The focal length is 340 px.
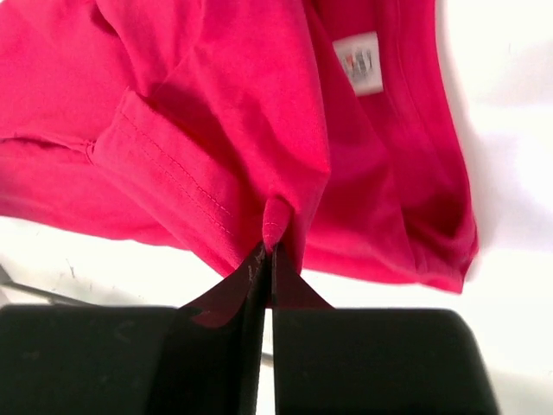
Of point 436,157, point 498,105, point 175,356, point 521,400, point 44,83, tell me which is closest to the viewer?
point 175,356

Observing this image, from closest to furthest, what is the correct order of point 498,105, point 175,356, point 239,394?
point 175,356, point 239,394, point 498,105

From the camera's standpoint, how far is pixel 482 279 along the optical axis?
20.0 cm

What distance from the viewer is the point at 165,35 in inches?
7.66

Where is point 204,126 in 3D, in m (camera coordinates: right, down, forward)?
(-0.042, -0.041, 0.178)

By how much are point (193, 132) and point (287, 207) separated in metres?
0.07

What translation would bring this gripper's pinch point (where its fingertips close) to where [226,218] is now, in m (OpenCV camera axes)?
(-0.022, -0.013, 0.015)

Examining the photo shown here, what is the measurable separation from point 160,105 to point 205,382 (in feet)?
0.58

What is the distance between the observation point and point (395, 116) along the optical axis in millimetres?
173

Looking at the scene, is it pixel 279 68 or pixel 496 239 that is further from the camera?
pixel 496 239

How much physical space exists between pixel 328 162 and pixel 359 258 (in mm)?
86

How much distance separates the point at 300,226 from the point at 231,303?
2.64 inches

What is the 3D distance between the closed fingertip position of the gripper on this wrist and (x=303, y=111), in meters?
0.06

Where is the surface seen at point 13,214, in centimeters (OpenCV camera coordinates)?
(-35.0, 1.3, 43.3)

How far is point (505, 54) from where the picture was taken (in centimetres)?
14.2

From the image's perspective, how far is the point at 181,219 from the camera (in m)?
0.18

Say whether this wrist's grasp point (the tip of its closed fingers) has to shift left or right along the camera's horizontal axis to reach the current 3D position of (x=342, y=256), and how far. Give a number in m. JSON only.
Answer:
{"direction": "right", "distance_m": 0.044}

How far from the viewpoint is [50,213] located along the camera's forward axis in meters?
0.40

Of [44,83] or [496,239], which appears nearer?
[496,239]

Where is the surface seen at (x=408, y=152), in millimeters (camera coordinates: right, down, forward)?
(66, -28, 179)

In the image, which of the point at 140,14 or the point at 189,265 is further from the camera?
the point at 189,265

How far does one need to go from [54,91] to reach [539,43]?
0.32 m

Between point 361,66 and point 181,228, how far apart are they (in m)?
0.13

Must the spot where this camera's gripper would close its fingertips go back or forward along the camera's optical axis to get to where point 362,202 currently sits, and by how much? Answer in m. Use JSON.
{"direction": "forward", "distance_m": 0.036}

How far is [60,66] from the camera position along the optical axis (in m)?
0.26

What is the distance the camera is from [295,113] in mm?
155

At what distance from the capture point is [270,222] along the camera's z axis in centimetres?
14.0
